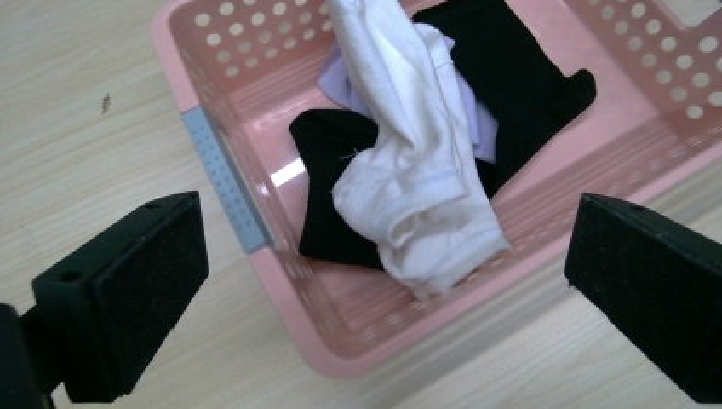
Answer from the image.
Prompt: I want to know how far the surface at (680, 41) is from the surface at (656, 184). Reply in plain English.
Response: As the crow flies, the surface at (680, 41) to the surface at (656, 184) is 5.2 inches.

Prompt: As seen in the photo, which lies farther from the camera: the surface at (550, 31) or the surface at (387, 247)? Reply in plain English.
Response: Measured from the camera, the farther of the surface at (550, 31) and the surface at (387, 247) is the surface at (550, 31).

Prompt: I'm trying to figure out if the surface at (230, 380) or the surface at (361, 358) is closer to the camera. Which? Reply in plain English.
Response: Between the surface at (230, 380) and the surface at (361, 358), the one closer to the camera is the surface at (361, 358).

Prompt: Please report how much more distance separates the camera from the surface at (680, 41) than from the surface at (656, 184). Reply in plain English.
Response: The distance from the camera to the surface at (680, 41) exceeds that to the surface at (656, 184) by 2.6 inches.

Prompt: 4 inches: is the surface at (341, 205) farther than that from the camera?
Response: Yes

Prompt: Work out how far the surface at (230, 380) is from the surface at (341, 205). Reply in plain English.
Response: The estimated distance from the surface at (341, 205) to the surface at (230, 380) is 5.2 inches.

